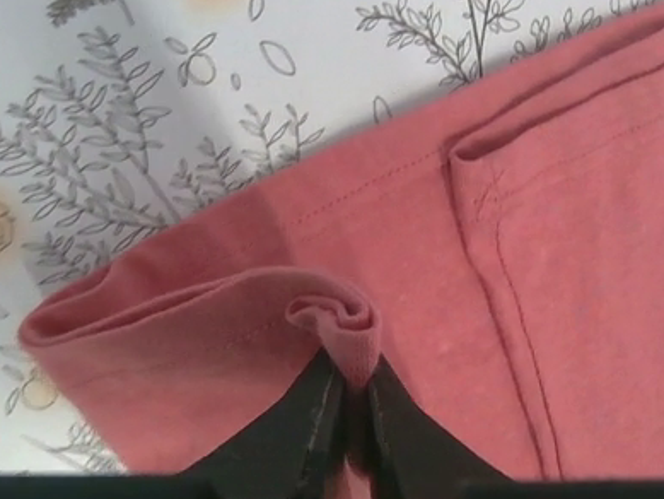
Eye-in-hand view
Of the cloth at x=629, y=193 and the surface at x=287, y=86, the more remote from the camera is the cloth at x=629, y=193.
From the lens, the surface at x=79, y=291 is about 163 mm away.
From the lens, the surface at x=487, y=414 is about 219 mm away.
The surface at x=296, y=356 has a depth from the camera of 153 mm.
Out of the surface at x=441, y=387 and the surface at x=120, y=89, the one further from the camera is the surface at x=441, y=387.
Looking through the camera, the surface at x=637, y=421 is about 241 mm away.
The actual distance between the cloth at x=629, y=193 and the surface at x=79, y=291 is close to 162 mm.
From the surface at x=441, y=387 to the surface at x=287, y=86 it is 104 mm.
